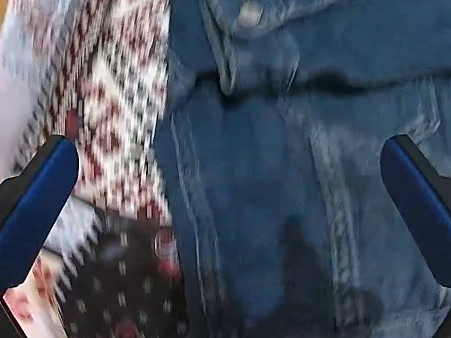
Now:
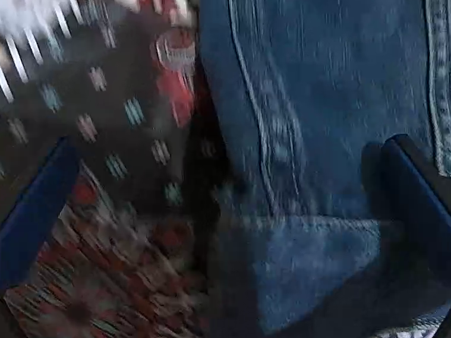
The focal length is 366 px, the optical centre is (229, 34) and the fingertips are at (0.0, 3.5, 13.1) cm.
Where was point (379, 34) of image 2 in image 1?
[290, 212]
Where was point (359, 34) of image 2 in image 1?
[279, 212]
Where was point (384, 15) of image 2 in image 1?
[295, 195]
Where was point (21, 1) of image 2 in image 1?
[62, 225]
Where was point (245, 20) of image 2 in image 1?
[200, 220]
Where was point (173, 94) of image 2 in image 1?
[168, 271]
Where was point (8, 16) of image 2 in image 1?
[57, 237]
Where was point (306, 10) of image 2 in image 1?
[240, 205]
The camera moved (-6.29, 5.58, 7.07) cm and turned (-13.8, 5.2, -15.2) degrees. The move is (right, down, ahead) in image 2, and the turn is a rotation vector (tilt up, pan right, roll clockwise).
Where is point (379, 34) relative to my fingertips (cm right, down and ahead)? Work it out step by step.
Match in image 1: (290, 212)
Lens distortion: significant, but it mostly cancels in the depth
With the camera's turn undone = (290, 212) rotated by (13.8, -5.2, 15.2) degrees = (220, 117)
Shift in x = 220 − 379 = -159 px
Pixels from centre = 220 − 229 = -9 px
Depth = (focal length × move right − pixels from centre × move ahead) / shift = (366 × (-6.29) − (-9) × 7.07) / (-159) = (-2302.14 − (-63.63)) / (-159) = -2238.51 / (-159) = 14.1 cm
Right of the camera ≈ 6.1 cm
Down from the camera ≈ 0.0 cm
Offset = (right, down, depth) − fingertips = (6.1, 0.0, 14.1) − (0.0, 3.5, 13.1) = (6.1, -3.5, 1.0) cm
Between the fingers? no
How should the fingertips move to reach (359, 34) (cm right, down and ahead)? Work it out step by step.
Match in image 1: (279, 212)
Lens distortion: significant, but it mostly cancels in the depth
With the camera's turn undone = (279, 212) rotated by (13.8, -5.2, 15.2) degrees = (210, 115)
Shift in x = 210 − 359 = -149 px
Pixels from centre = 210 − 229 = -19 px
Depth = (focal length × move right − pixels from centre × move ahead) / shift = (366 × (-6.29) − (-19) × 7.07) / (-149) = (-2302.14 − (-134.33)) / (-149) = -2167.81 / (-149) = 14.5 cm
Right of the camera ≈ 5.4 cm
Down from the camera ≈ 0.0 cm
Offset = (right, down, depth) − fingertips = (5.4, 0.0, 14.5) − (0.0, 3.5, 13.1) = (5.4, -3.5, 1.4) cm
Between the fingers? no
